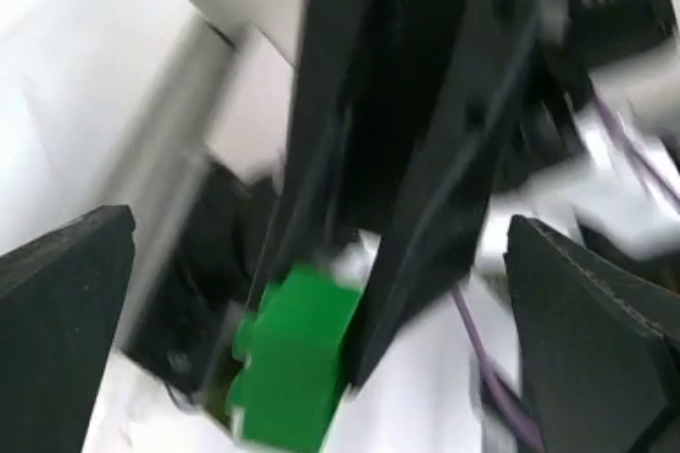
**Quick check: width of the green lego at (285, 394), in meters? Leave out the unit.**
0.026

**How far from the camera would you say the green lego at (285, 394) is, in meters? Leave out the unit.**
0.157

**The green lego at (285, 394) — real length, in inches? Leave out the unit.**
1.8

